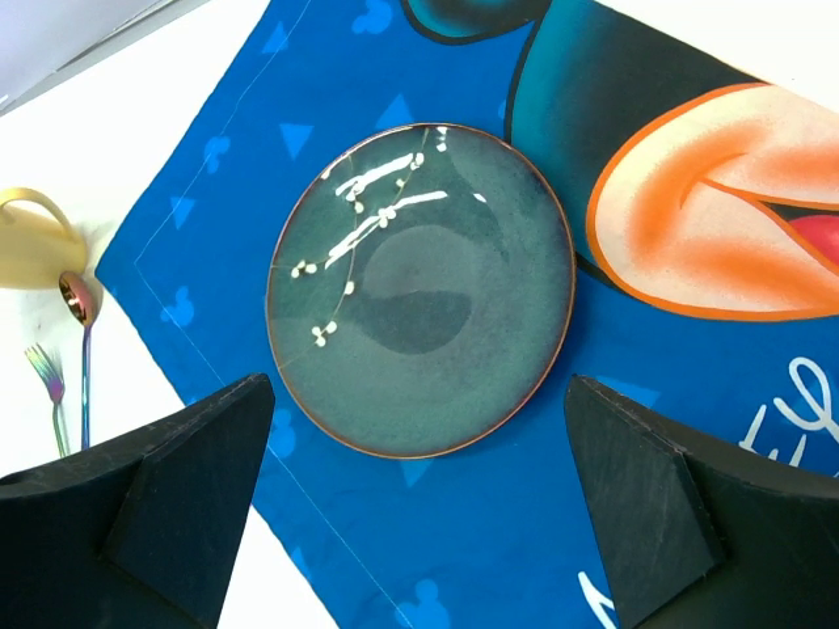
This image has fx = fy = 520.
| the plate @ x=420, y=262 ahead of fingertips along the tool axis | 0.167 metres |
